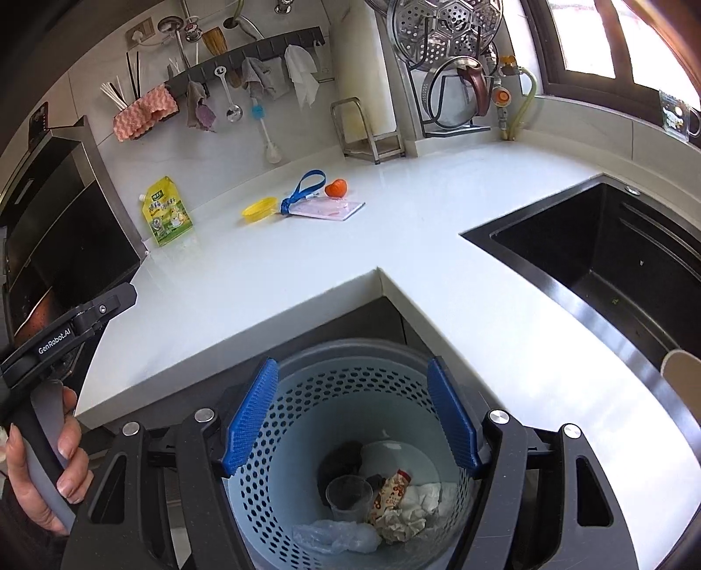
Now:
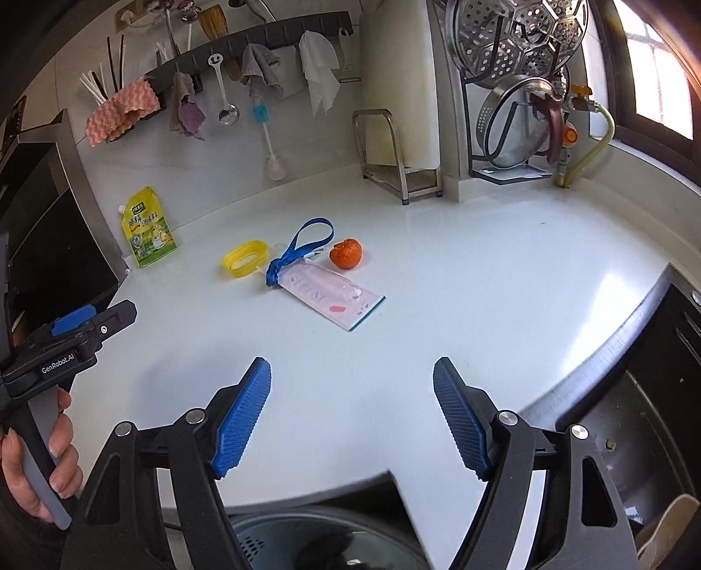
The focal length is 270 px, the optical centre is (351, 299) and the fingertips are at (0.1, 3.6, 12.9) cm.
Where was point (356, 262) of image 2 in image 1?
[344, 192]
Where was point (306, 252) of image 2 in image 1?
[307, 194]
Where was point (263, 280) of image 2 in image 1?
[278, 214]
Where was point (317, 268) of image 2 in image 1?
[317, 200]
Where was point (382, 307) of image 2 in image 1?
[364, 208]
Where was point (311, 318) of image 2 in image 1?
[317, 223]
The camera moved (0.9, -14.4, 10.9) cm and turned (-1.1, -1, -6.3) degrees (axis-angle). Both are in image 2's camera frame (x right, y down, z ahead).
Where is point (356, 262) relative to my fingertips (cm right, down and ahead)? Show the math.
Same point in image 1: (344, 192)
Lens distortion: too large to triangulate
Estimated depth ≈ 31.5 cm
Right of the camera = (x − centre x) × depth ÷ focal length = (356 − 351) × 31.5 ÷ 270 = 0.6 cm
Down from the camera = (y − centre y) × depth ÷ focal length = (262 − 299) × 31.5 ÷ 270 = -4.3 cm
From the fingertips = (right, down, depth) − fingertips = (0.6, -4.3, 31.5) − (0.1, 3.6, 12.9) = (0.5, -7.9, 18.6) cm
Between the fingers? no
